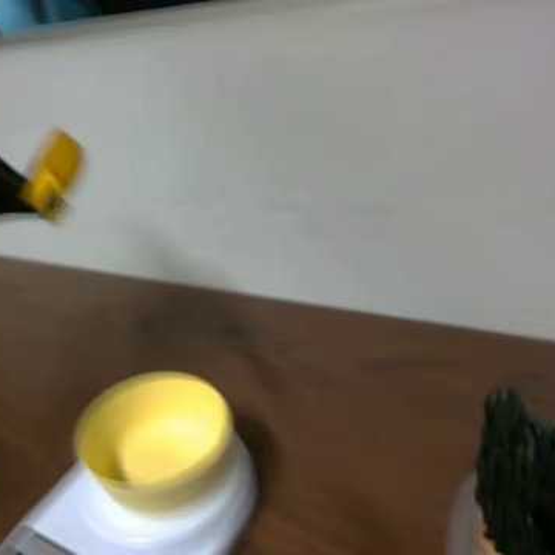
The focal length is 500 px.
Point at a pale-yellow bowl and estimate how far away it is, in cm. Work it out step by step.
Position in the image: (154, 426)
Edge pixels: (107, 489), (210, 385)
Size in the image = √((210 - 107)² + (489 - 385)²) = 146 px
Real size ≈ 12.2 cm
Distance = focal length × real size / size in the image = 500 × 12.2 / 146 = 41.8 cm
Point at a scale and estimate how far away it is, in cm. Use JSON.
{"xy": [76, 524], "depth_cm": 39.9}
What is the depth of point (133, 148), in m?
0.713
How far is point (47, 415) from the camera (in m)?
0.554
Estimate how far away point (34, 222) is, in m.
0.900
